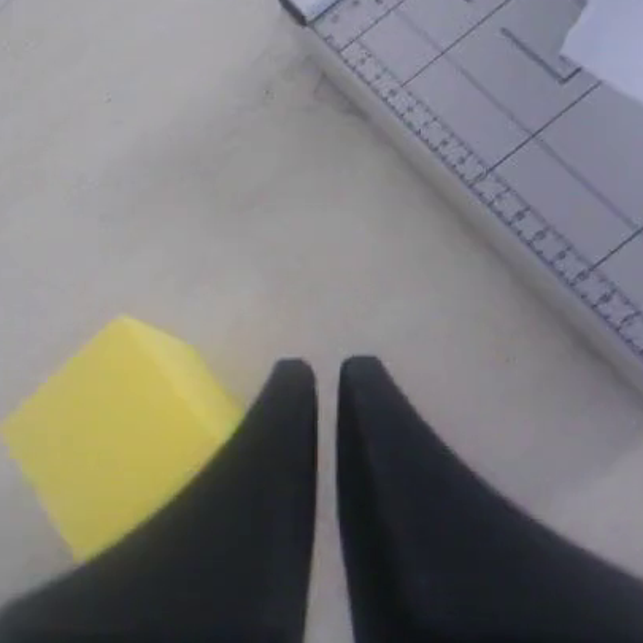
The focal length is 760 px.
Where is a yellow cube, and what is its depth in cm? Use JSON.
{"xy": [134, 413], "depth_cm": 25.8}
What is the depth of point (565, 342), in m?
0.29
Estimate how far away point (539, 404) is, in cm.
28.3
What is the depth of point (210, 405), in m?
0.27
